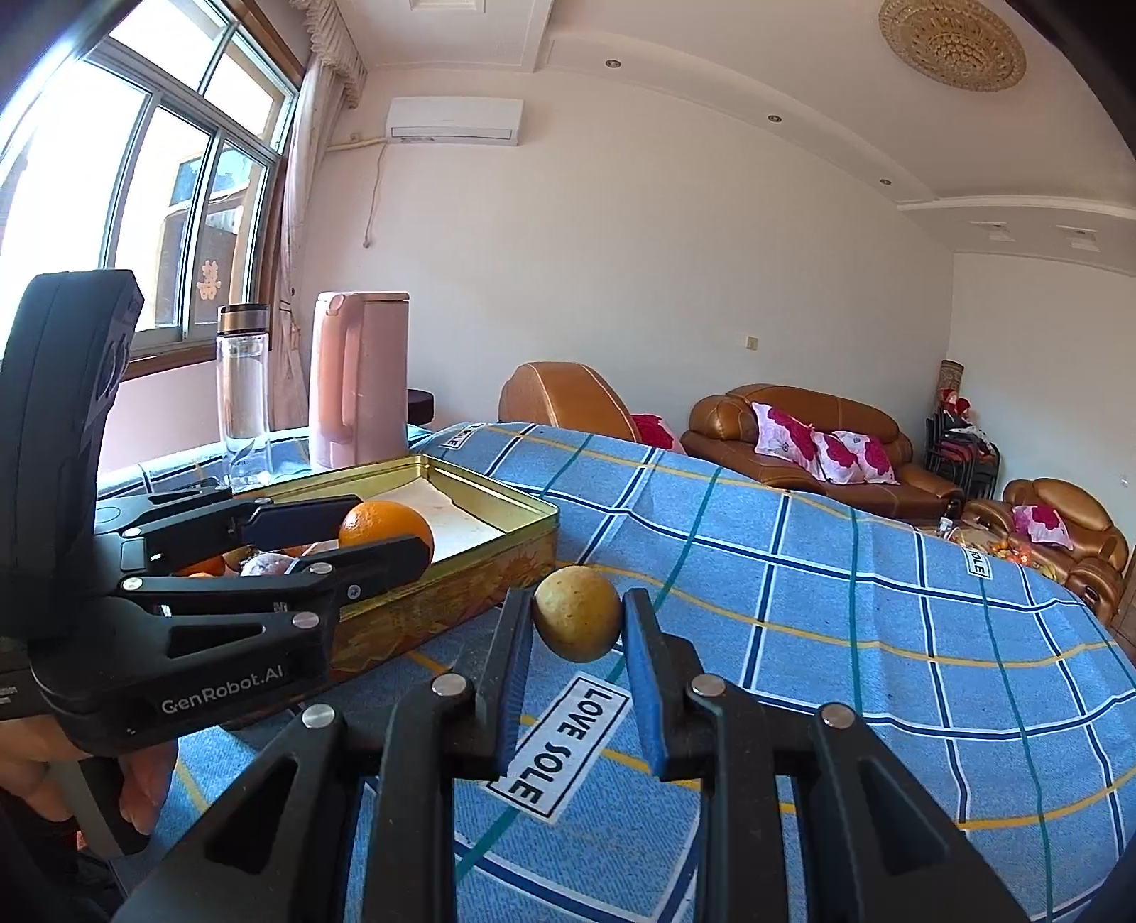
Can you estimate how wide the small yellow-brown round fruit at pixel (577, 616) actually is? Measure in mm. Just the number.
23

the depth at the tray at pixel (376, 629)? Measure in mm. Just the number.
216

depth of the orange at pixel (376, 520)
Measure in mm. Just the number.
158

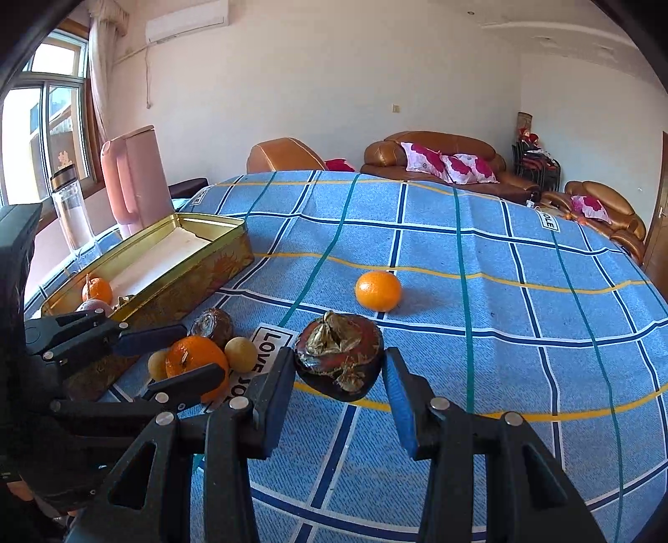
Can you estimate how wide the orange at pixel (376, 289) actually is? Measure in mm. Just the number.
40

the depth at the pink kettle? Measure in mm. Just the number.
347

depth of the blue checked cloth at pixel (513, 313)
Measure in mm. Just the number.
205

